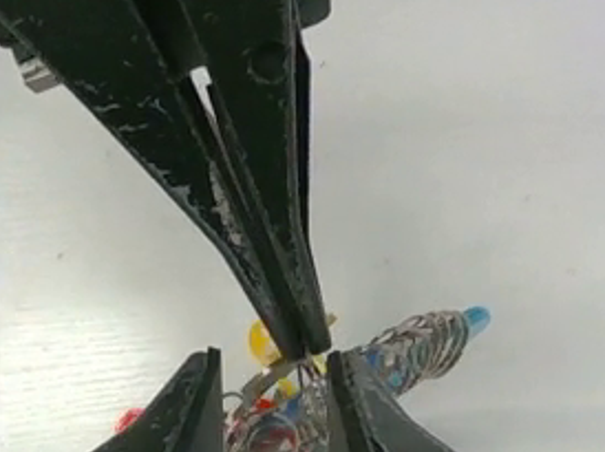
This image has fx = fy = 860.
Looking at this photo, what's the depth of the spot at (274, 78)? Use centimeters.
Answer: approximately 16.1cm
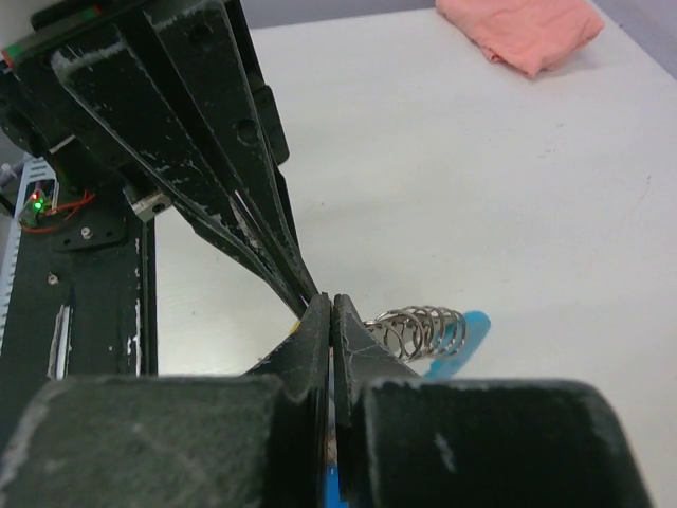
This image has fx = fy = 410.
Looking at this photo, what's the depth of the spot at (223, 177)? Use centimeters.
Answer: approximately 14.5cm
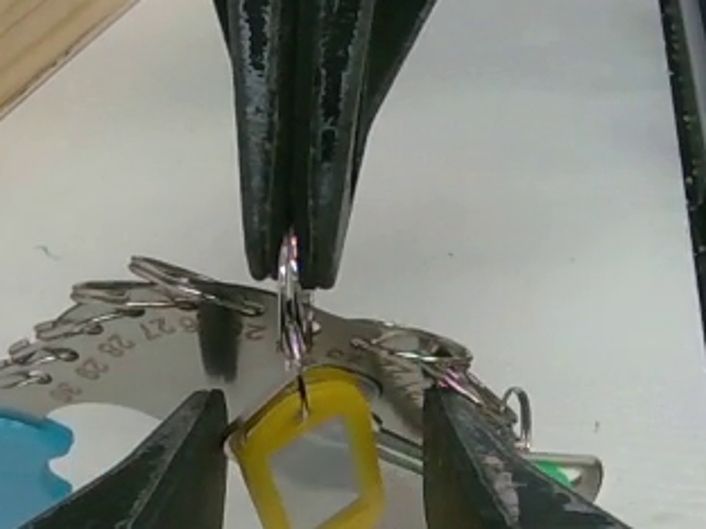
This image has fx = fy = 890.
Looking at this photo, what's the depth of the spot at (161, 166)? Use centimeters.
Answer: approximately 46.9cm
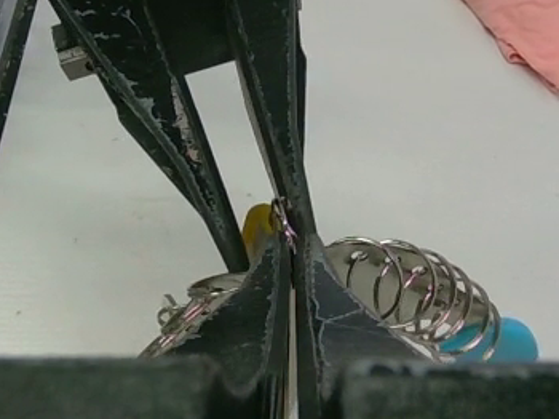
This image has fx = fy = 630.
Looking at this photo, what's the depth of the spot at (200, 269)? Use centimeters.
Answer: approximately 40.6cm
